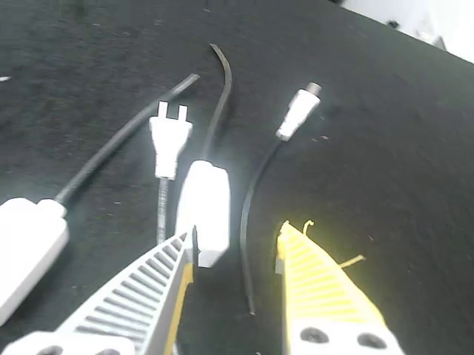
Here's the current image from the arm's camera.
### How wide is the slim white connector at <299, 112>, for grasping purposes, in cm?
1.7 cm

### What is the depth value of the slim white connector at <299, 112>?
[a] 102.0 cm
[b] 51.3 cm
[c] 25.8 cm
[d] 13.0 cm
c

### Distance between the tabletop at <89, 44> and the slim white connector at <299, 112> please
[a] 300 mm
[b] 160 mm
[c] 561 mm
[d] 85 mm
b

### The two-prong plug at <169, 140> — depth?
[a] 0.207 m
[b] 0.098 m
a

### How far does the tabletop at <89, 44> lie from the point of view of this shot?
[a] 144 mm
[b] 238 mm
b

